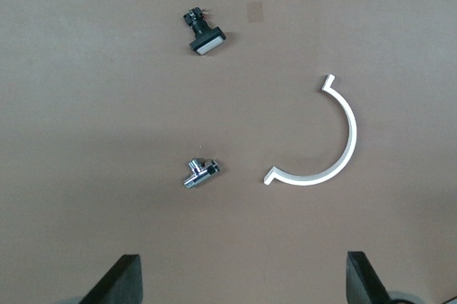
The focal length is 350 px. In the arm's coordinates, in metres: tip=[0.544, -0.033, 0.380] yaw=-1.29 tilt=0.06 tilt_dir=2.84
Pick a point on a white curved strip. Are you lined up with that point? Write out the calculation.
White curved strip: pixel (276, 174)
Going straight down, the gripper lands at: (269, 134)
Gap right in the picture ≈ 0.009 m
Gap up in the picture ≈ -0.060 m
Picture right, in the arm's axes = (cos(yaw), sin(yaw)) = (cos(-1.29), sin(-1.29)) = (0.277, -0.961)
Picture up, in the arm's axes = (-sin(yaw), cos(yaw)) = (0.961, 0.277)
Move = gap right × picture right + gap up × picture up = 0.009 × (0.277, -0.961) + (-0.060) × (0.961, 0.277) = (-0.055, -0.025) m
Target = tip + move = (0.544, -0.033) + (-0.055, -0.025) = (0.489, -0.058) m
Length of the move = √((-0.055)² + (-0.025)²) = 0.060 m
Lined up (within 0.02 m)? 0.060 ≥ 0.02, so no
